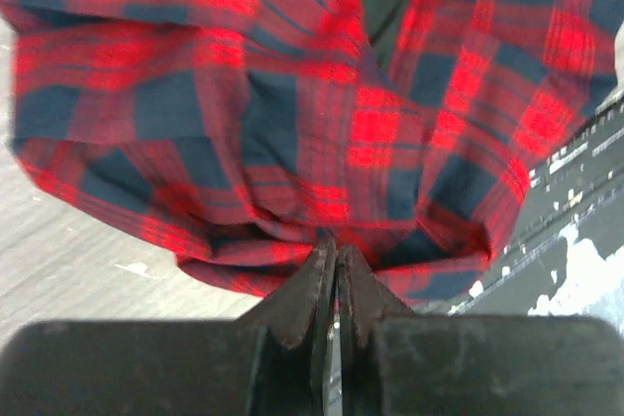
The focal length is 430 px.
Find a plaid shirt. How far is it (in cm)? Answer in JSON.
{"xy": [218, 126], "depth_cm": 24.3}
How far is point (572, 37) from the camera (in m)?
0.329
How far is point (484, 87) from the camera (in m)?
0.319
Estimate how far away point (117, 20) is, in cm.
24.6
